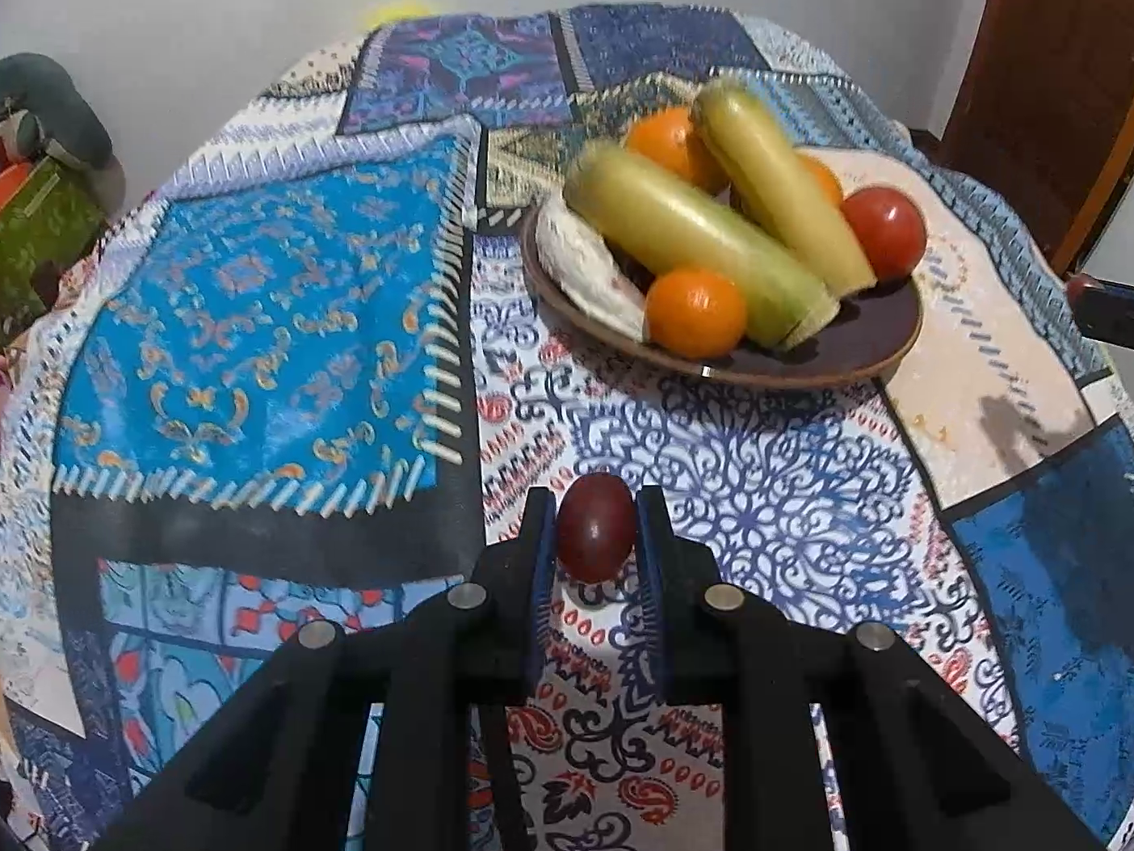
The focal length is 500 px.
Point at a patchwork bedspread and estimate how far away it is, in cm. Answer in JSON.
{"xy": [307, 385], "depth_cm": 18.4}
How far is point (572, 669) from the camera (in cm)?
12.6
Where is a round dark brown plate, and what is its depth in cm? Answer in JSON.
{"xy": [877, 326], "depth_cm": 19.3}
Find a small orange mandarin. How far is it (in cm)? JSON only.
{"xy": [698, 312], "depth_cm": 15.4}
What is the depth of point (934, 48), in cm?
134.3
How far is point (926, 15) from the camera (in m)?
1.205
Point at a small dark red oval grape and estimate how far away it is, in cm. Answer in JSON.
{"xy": [598, 516], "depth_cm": 11.0}
